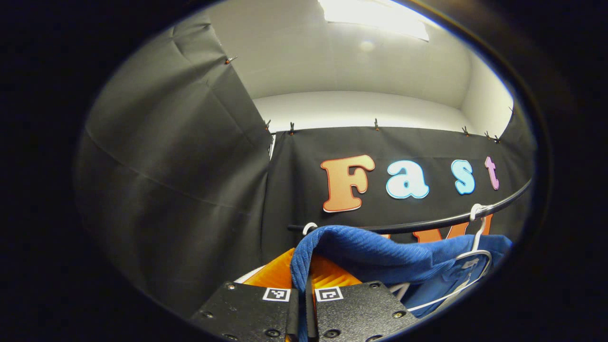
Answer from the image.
What is the depth value of the rail at pixel (427, 222)? Reply in plain English.
Approximately 17.3 centimetres.
The point at (219, 264) from the rail at pixel (427, 222), distance? Reply in plain English.
Somewhere around 65.1 centimetres.
Would you say the point at (257, 192) is behind the point at (197, 267), depth-wise, from the camera's view?
yes
Determine the distance from the point at (384, 107) to the point at (225, 185). Reply in plain English.
Just about 186.9 centimetres.
closest to cam between the point at (258, 235) and the point at (219, 264)? Reply in plain English.
I'd say the point at (219, 264).
What's the depth of the point at (384, 107) in this frame? Reply in plain English.
Looks like 149.6 centimetres.
Which one is less deep in the scene, the point at (225, 185) or the point at (276, 76)? Reply in plain English.
It's the point at (225, 185).
Let me check the distance from the point at (257, 192) to the point at (276, 76). Reply in plain English.
About 177.7 centimetres.
